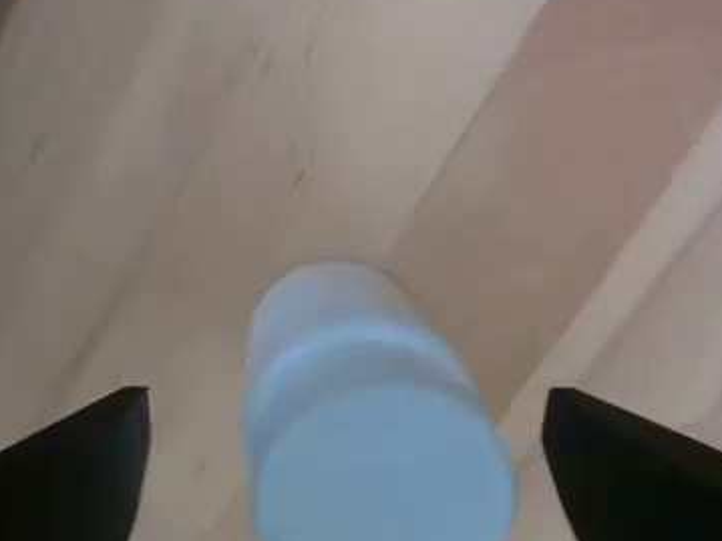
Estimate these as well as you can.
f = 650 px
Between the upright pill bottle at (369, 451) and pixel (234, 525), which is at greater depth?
Pixel (234, 525)

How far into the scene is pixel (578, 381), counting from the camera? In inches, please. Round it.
6 in

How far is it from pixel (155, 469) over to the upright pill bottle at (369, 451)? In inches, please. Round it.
4 in

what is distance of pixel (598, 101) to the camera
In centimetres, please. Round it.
15 cm

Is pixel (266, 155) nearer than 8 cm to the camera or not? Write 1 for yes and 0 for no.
0

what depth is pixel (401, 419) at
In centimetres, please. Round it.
8 cm

